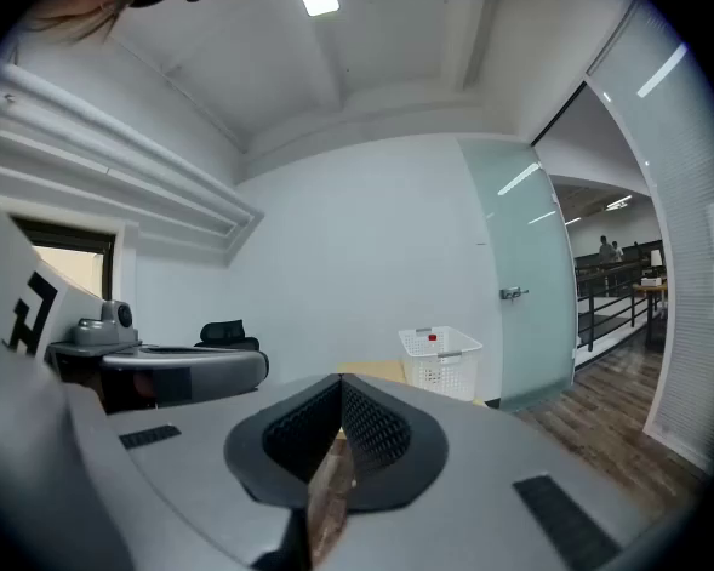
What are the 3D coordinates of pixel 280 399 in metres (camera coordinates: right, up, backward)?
(-0.034, -0.052, -0.071)

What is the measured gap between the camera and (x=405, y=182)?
4.470 ft

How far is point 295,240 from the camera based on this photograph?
1.477 metres

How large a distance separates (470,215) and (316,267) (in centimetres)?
130.8

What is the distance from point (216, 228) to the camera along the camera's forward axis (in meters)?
1.471

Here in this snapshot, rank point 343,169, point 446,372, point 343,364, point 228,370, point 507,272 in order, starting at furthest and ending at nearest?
point 343,169 > point 507,272 > point 343,364 > point 446,372 > point 228,370

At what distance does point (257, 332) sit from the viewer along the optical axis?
1515 millimetres

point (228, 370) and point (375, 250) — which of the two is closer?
point (228, 370)

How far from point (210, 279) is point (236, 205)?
738 mm

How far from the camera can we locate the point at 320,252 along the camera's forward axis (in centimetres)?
144.6

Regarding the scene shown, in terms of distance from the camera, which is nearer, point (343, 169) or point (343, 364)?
point (343, 364)

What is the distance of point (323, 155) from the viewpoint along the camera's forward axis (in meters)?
1.459

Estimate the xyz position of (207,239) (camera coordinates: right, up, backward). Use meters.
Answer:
(-1.408, 0.438, -1.401)

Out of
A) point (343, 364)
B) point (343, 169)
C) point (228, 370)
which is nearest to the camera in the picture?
point (228, 370)

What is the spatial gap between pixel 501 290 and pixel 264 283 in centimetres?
189.2

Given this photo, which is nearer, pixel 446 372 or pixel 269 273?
pixel 446 372

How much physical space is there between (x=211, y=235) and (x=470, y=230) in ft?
7.560

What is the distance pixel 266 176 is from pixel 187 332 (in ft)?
5.312

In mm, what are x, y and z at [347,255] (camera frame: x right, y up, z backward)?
(-75, 236, -1417)

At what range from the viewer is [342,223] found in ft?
4.674

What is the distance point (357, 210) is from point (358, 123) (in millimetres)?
1101

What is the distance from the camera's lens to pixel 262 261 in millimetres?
1517

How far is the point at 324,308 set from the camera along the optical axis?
1436 mm
